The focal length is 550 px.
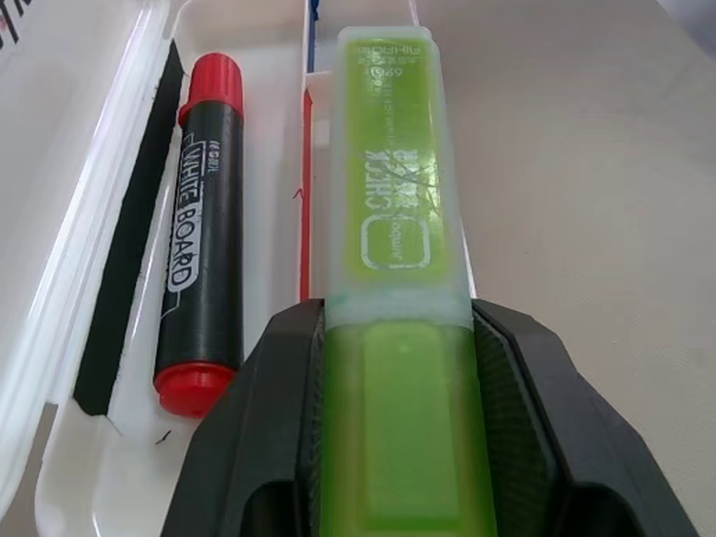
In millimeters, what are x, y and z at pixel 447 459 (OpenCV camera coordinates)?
(13, 27, 76)

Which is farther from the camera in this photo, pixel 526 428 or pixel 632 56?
pixel 632 56

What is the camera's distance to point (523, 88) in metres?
0.185

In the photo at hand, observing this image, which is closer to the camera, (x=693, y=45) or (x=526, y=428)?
(x=526, y=428)

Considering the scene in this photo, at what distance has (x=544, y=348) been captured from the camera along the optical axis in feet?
0.250

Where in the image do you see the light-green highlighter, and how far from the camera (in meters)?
(393, 268), 0.093 meters

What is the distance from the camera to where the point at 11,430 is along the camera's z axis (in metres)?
0.099

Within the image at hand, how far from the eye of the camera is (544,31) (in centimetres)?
20.3

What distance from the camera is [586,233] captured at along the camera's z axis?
0.484ft

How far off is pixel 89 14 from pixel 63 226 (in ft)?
0.212

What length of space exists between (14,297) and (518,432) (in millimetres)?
101

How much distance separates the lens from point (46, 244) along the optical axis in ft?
0.405

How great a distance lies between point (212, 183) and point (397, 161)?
6.2 centimetres

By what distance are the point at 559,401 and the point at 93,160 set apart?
0.433 ft

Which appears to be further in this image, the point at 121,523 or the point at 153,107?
the point at 153,107

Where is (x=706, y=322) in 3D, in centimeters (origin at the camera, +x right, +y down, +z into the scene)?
(8.3, 1.3, 12.8)

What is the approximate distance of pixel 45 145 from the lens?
127mm

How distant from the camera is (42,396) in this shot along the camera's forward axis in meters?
0.105
